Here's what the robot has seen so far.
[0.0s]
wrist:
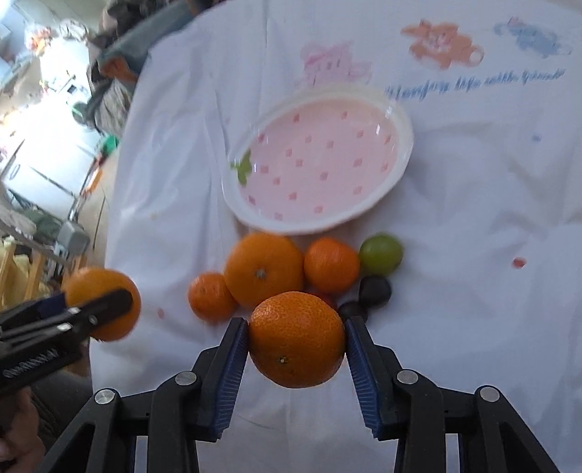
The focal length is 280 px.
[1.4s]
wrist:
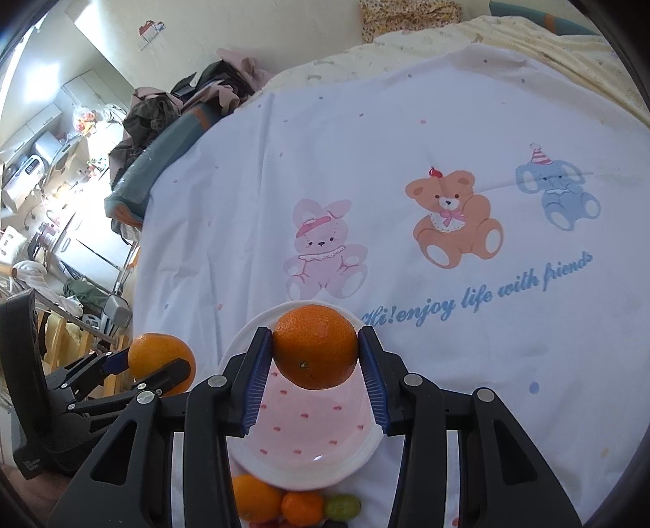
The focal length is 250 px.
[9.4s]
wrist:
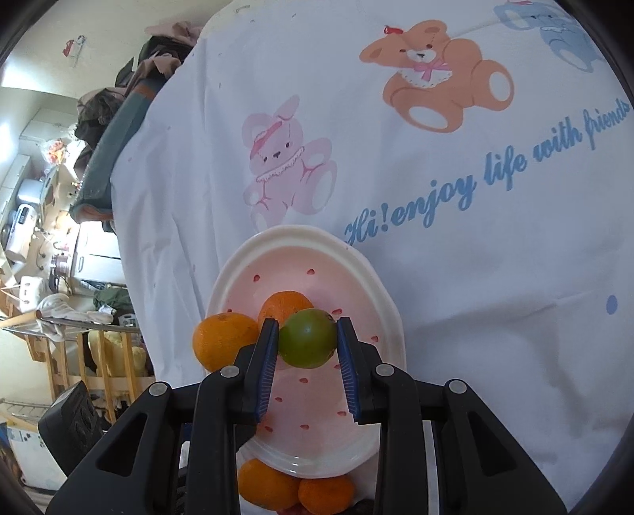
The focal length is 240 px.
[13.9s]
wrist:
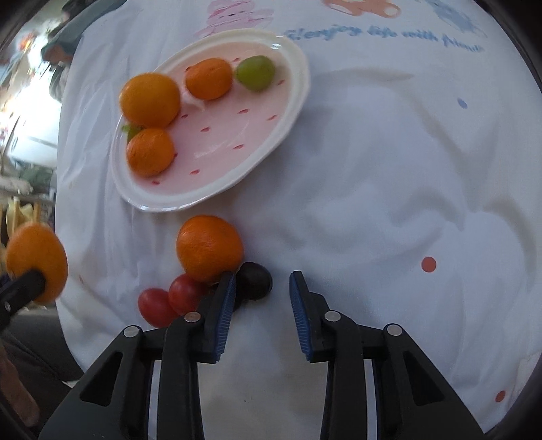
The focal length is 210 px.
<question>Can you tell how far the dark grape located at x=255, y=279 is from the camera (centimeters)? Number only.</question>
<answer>11.7</answer>
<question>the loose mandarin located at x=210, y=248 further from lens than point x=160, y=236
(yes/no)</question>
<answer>No</answer>
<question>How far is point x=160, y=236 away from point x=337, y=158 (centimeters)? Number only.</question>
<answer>14.4</answer>
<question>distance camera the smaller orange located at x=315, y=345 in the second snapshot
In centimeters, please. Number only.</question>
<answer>10.6</answer>
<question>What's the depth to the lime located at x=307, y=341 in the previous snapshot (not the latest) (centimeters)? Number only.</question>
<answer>11.5</answer>
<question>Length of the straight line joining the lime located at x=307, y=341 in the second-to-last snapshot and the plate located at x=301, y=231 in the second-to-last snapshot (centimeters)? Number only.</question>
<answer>8.2</answer>
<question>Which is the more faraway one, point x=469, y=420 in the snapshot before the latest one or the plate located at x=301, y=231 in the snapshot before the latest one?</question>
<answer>plate located at x=301, y=231 in the snapshot before the latest one</answer>
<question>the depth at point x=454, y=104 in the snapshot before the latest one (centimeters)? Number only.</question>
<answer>11.5</answer>
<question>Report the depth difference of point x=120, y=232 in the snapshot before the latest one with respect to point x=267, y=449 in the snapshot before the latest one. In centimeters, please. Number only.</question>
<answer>19.8</answer>
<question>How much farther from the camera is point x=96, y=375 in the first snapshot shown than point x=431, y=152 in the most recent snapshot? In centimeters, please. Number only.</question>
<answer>14.8</answer>
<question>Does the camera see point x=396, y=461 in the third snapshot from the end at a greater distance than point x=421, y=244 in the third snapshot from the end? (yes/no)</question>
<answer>No</answer>
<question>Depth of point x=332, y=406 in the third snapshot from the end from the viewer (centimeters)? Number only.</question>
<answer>22.1</answer>
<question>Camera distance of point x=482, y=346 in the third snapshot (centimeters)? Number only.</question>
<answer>9.9</answer>
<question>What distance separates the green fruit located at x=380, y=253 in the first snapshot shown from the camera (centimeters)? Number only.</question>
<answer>19.5</answer>
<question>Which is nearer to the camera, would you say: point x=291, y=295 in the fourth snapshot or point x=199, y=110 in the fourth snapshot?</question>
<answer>point x=291, y=295 in the fourth snapshot</answer>
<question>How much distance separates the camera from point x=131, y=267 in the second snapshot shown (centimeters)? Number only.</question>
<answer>193.7</answer>
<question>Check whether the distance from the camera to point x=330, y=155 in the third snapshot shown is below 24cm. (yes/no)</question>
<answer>Yes</answer>
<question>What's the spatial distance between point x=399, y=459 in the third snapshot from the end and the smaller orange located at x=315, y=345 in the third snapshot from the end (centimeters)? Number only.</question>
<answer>16.0</answer>
